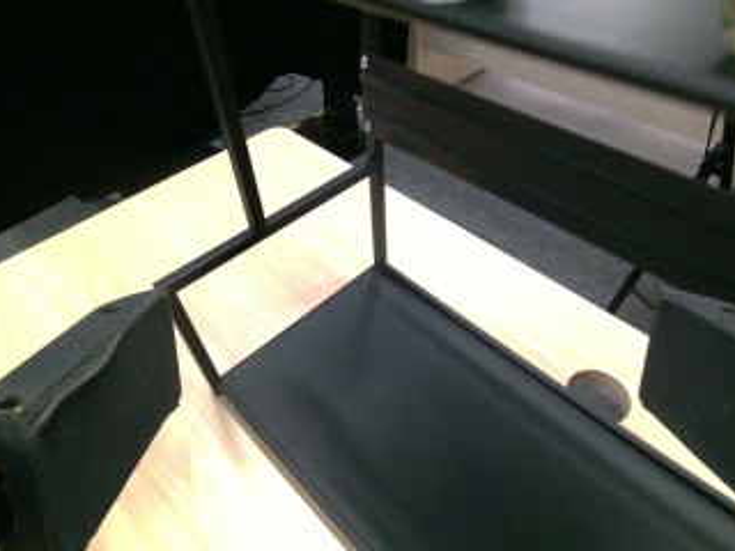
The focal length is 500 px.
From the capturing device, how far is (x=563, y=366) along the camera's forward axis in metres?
0.415

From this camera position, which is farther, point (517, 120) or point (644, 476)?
point (644, 476)

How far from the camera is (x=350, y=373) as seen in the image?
1.353 feet

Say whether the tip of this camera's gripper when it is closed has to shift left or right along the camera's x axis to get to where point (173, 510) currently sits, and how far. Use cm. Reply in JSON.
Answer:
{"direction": "left", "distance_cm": 14.5}

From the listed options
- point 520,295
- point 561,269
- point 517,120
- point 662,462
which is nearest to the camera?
point 517,120

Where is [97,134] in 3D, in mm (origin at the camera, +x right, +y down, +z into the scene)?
(-613, -321, 1121)

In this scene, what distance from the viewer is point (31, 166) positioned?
3.941ft

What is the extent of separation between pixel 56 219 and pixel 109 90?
622mm

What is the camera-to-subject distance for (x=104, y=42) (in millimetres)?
1033

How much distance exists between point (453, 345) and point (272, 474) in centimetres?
17.8

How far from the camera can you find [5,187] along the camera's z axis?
119.0cm

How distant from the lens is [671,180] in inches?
8.55

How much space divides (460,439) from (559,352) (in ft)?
0.407

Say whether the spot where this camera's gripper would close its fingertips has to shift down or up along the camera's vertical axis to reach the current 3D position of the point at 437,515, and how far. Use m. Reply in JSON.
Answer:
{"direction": "down", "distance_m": 0.152}

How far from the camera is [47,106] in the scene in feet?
3.393

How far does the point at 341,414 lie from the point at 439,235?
9.31 inches

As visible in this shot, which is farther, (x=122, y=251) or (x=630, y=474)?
(x=122, y=251)

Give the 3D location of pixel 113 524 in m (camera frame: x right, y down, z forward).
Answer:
(-0.177, 0.174, 0.343)

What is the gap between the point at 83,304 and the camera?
0.491 meters

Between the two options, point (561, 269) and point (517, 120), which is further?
point (561, 269)

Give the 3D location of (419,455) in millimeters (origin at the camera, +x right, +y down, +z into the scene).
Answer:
(37, 131, 361)

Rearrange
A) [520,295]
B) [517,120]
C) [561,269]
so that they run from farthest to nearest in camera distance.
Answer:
[561,269] > [520,295] > [517,120]

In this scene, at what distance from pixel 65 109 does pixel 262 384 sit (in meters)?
0.968

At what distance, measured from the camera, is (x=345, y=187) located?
1.317ft

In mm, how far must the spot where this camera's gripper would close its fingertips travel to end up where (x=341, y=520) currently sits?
270

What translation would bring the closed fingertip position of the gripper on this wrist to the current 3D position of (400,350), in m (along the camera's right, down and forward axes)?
(0.020, 0.055, 0.315)

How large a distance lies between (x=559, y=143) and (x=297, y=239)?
346 millimetres
